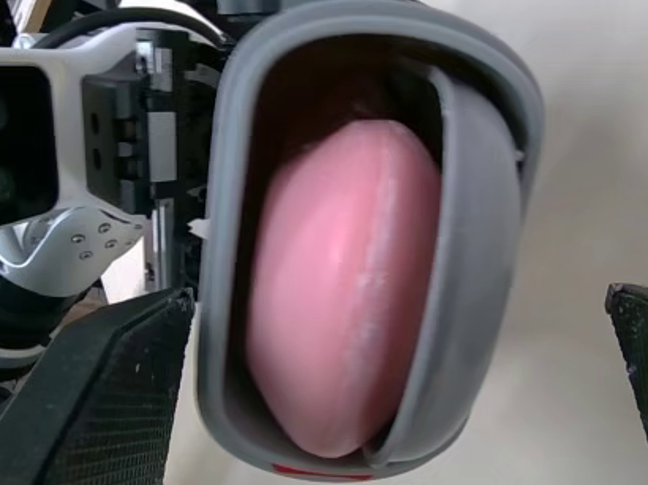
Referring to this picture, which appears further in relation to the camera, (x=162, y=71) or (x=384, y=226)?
(x=162, y=71)

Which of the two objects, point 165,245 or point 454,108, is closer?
point 454,108

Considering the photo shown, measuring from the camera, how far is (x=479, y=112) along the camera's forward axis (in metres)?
0.080

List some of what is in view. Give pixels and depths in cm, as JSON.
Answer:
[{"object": "soap", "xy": [339, 280], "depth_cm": 7.4}]

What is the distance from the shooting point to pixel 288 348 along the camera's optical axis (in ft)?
0.262

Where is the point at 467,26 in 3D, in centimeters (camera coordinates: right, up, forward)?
(1.9, 2.9, 8.3)

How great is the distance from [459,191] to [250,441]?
4.6 centimetres

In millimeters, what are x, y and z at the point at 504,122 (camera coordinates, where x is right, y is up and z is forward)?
(25, 17, 86)

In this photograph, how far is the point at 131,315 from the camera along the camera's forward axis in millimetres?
77

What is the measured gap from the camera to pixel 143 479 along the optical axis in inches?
2.95

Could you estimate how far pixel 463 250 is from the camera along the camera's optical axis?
0.240ft

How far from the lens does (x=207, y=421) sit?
0.292ft

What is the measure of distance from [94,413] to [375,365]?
0.105 ft

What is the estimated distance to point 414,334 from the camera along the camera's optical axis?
7.6cm

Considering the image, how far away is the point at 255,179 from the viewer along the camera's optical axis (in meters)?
0.093

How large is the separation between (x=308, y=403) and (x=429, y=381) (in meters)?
0.016

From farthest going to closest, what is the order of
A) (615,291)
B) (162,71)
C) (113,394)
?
(162,71), (615,291), (113,394)

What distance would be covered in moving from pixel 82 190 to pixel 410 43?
120mm
